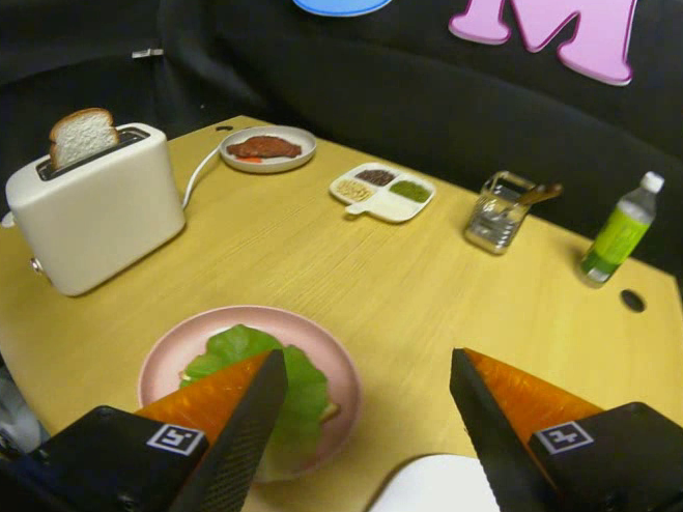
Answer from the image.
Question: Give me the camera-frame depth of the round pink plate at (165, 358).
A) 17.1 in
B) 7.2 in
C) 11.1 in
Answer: C

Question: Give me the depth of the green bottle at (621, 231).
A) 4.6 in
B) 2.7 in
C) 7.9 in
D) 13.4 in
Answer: D

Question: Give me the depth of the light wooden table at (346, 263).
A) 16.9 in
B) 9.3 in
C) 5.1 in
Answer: A

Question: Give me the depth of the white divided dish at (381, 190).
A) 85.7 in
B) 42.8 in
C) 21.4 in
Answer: C

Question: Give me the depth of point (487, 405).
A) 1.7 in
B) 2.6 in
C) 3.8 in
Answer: C

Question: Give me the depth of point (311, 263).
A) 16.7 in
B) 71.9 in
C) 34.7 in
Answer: A

